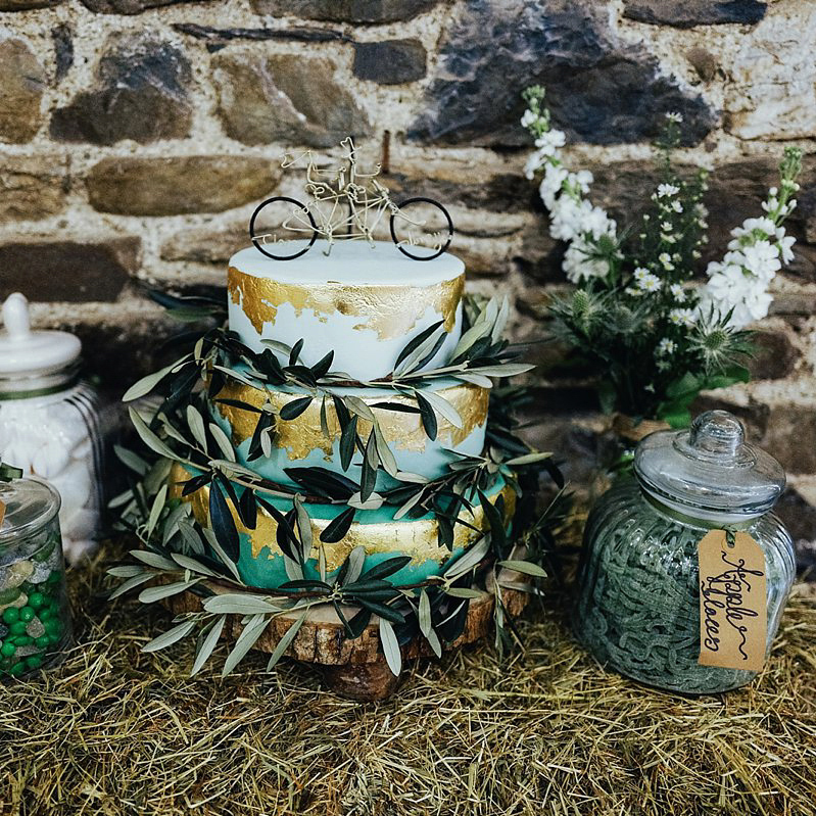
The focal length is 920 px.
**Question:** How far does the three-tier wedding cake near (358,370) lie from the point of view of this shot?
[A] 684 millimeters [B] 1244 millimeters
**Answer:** A

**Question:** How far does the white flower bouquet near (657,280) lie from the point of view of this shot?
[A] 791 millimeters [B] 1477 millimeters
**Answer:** A

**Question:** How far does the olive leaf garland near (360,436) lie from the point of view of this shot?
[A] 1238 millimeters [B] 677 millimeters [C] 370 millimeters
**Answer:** B

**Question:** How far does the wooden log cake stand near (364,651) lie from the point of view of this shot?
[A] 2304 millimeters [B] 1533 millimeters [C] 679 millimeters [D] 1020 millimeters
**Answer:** C

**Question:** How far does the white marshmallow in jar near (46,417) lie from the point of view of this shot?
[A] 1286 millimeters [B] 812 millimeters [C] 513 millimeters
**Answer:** B

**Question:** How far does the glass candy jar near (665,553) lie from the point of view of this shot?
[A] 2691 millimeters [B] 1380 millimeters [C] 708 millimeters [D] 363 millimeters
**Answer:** C

